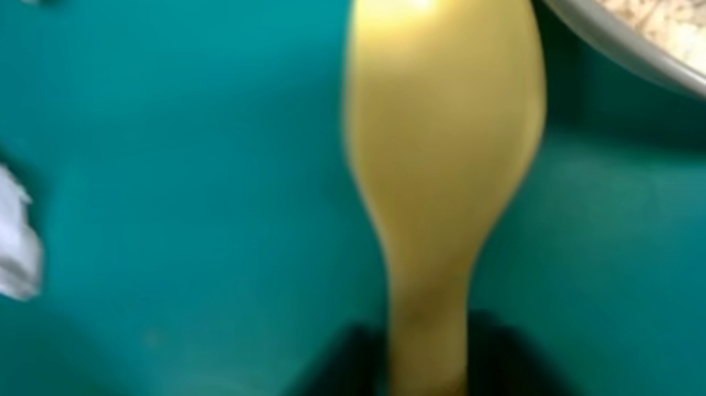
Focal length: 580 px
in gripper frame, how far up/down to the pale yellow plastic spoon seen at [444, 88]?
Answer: In gripper coordinates, the vertical correction needed to align with the pale yellow plastic spoon seen at [444, 88] is 41 mm up.
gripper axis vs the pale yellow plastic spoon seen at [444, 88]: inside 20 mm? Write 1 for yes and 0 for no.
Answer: 0
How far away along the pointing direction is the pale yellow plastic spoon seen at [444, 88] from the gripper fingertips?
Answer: The pale yellow plastic spoon seen at [444, 88] is 13 mm ahead.
